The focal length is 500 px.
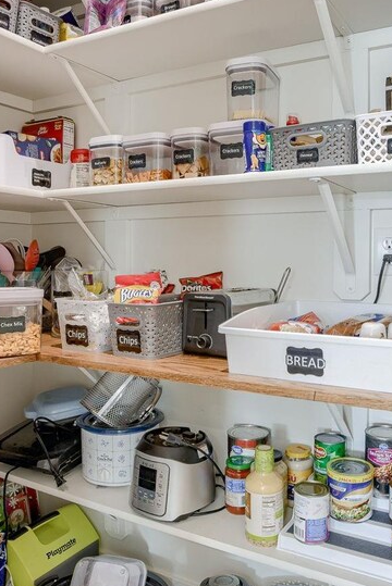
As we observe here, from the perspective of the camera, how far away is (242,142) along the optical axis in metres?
1.27

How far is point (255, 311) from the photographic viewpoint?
119 centimetres

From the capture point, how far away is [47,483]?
165cm

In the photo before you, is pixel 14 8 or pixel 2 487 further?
pixel 2 487

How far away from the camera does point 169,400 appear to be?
173 centimetres

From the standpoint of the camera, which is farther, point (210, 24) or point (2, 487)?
point (2, 487)

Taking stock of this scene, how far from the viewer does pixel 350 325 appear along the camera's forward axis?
1.13 meters

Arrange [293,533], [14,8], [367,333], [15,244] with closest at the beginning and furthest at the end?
[367,333]
[293,533]
[14,8]
[15,244]

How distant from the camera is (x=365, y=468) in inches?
47.5

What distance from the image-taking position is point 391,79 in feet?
3.71

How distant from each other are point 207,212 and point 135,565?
1.10 metres

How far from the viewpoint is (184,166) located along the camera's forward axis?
1351 mm

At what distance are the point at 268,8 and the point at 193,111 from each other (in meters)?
0.49

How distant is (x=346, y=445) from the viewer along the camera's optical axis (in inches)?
54.1

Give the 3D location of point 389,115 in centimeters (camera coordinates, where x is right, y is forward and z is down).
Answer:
(40, 99, -37)

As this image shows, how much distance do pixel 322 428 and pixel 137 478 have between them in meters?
0.53

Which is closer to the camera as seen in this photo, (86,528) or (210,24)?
(210,24)

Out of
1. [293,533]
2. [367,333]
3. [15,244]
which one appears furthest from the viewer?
[15,244]

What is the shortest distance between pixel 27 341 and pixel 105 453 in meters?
0.42

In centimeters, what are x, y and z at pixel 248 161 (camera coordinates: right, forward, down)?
(13, 119, -32)

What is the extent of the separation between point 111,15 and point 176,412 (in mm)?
1248

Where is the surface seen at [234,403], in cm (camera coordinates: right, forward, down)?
(13, 158, 34)

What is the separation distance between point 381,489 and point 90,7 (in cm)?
156
